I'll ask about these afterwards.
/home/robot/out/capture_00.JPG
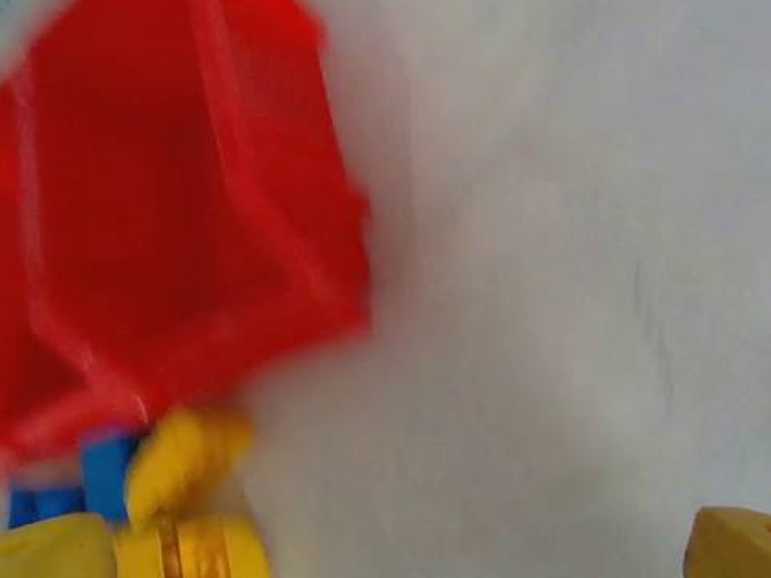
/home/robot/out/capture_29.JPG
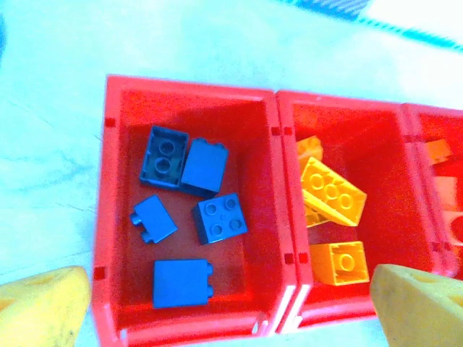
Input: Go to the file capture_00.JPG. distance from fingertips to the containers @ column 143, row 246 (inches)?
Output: 9.5
